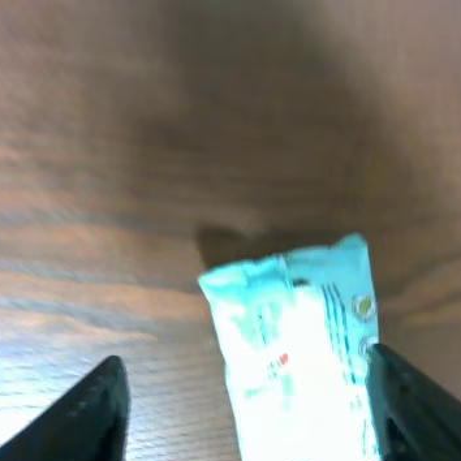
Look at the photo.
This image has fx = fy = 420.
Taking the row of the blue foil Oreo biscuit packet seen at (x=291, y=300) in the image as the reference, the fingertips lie below it.
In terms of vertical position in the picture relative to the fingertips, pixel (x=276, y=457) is further down.
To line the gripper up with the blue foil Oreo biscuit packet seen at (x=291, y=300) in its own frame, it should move 2.1 centimeters to the right and 2.2 centimeters down.
